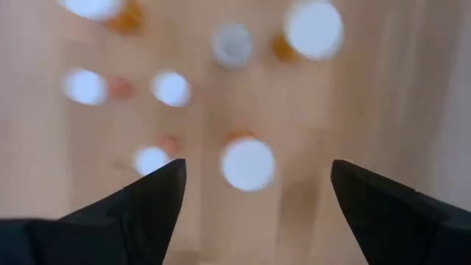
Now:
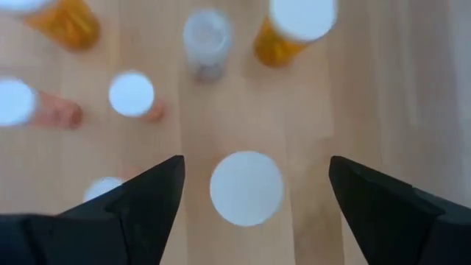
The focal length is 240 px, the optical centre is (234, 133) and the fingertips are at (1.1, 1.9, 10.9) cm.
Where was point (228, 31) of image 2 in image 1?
[250, 39]
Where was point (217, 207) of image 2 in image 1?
[225, 176]
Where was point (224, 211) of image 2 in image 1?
[230, 179]
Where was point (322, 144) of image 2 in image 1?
[317, 132]
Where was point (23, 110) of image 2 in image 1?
[92, 95]
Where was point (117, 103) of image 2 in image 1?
[156, 93]
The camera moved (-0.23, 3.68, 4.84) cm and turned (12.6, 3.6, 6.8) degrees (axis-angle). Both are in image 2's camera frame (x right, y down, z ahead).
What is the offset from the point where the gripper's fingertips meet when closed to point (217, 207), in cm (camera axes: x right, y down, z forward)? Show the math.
Match in image 1: (225, 176)
Lens distortion: small
With the camera's turn undone = (225, 176) rotated by (-12.6, -3.6, -6.8) degrees = (218, 236)
Shift in y = 236 - 207 = 29 px
Pixels from centre = 236 - 133 = 103 px
Depth = (focal length × move down - pixels from centre × move ahead) / shift = (240 × 3.68 - 103 × 4.84) / 29 = (883.2 - 498.52) / 29 = 384.68 / 29 = 13.3 cm
Right of the camera = (x - centre x) × depth / focal length = (217 - 234) × 13.3 / 240 = -0.9 cm
Down from the camera = (y - centre y) × depth / focal length = (207 - 133) × 13.3 / 240 = 4.1 cm
Offset = (right, down, depth) - fingertips = (-0.9, 4.1, 13.3) - (1.1, 1.9, 10.9) = (-2.0, 2.2, 2.4) cm
Between the fingers? no
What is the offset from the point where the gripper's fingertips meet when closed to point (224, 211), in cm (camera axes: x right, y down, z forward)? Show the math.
Match in image 1: (230, 179)
Lens distortion: small
With the camera's turn undone = (230, 179) rotated by (-12.6, -3.6, -6.8) degrees = (223, 238)
Shift in y = 238 - 211 = 27 px
Pixels from centre = 238 - 133 = 105 px
Depth = (focal length × move down - pixels from centre × move ahead) / shift = (240 × 3.68 - 105 × 4.84) / 27 = (883.2 - 508.2) / 27 = 375 / 27 = 13.9 cm
Right of the camera = (x - centre x) × depth / focal length = (224 - 234) × 13.9 / 240 = -0.6 cm
Down from the camera = (y - centre y) × depth / focal length = (211 - 133) × 13.9 / 240 = 4.5 cm
Offset = (right, down, depth) - fingertips = (-0.6, 4.5, 13.9) - (1.1, 1.9, 10.9) = (-1.7, 2.6, 3.0) cm
Between the fingers? no
